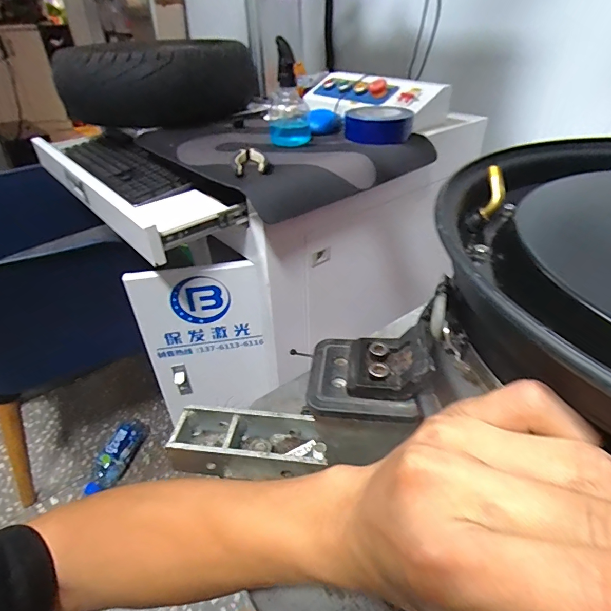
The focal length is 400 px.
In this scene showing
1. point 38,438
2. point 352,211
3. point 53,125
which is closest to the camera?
point 352,211

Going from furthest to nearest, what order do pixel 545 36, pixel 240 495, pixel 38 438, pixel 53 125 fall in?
pixel 53 125, pixel 38 438, pixel 545 36, pixel 240 495

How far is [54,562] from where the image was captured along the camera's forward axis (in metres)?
0.275

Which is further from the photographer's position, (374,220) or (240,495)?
(374,220)

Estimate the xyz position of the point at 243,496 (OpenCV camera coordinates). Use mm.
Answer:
(-38, 116, 245)

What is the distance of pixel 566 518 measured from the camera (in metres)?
0.119

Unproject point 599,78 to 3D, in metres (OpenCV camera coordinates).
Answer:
(0.575, -0.443, 0.786)

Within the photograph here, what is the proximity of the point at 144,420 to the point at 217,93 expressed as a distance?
86.4cm

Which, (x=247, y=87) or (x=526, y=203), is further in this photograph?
(x=247, y=87)

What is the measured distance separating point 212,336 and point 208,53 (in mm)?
622

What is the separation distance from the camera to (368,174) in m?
0.669

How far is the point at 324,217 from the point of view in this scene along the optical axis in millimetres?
676

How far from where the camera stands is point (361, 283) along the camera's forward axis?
2.555ft

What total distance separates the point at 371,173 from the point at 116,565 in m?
0.611

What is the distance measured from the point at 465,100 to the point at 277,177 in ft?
1.900

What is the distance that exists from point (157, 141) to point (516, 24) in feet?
2.591

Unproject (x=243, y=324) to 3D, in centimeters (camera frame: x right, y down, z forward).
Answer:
(-11.5, 3.6, 74.3)

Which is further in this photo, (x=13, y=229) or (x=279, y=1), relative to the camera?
(x=279, y=1)

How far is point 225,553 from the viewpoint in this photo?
22.8 centimetres

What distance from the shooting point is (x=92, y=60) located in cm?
82.5

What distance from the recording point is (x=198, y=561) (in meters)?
0.235

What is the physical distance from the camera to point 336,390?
26.0cm

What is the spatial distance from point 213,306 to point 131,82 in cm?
47.0
